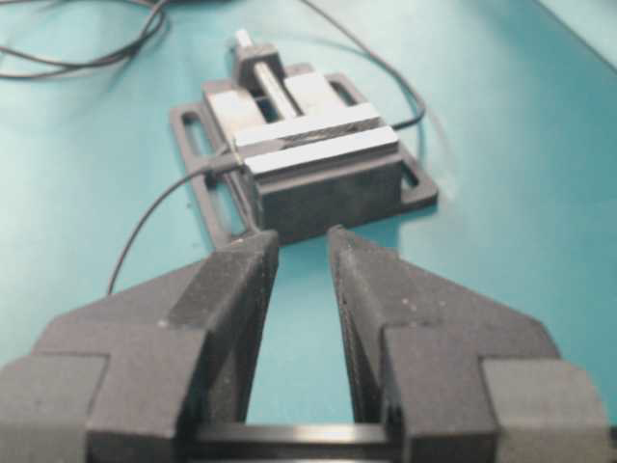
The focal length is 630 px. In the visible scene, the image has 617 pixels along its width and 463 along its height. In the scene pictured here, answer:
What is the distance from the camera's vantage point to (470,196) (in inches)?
17.62

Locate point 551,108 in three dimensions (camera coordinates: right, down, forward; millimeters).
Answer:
(208, -110, 525)

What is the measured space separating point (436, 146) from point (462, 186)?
0.053 m

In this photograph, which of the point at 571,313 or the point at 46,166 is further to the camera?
the point at 46,166

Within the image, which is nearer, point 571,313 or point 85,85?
point 571,313

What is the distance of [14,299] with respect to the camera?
1.290ft

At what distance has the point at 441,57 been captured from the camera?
23.79 inches

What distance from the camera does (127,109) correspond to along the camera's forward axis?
556mm

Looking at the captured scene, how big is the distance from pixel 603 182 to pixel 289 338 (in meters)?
0.262

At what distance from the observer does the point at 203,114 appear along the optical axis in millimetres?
517

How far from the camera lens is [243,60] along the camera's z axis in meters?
0.494

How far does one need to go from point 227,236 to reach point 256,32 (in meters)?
0.328

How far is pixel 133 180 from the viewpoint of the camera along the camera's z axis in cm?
47.7

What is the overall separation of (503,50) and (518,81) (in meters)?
0.061

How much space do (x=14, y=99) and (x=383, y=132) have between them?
0.372 meters

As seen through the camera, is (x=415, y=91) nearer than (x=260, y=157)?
No

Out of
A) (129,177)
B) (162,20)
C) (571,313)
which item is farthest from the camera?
(162,20)

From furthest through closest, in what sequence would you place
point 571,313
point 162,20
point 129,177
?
1. point 162,20
2. point 129,177
3. point 571,313

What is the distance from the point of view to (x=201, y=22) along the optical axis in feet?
2.261

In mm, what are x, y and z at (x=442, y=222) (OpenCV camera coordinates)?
(95, -12, 429)

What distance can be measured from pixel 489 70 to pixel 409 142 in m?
0.142

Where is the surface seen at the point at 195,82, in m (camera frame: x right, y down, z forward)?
(-0.102, -0.147, 0.586)

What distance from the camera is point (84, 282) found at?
0.400 meters
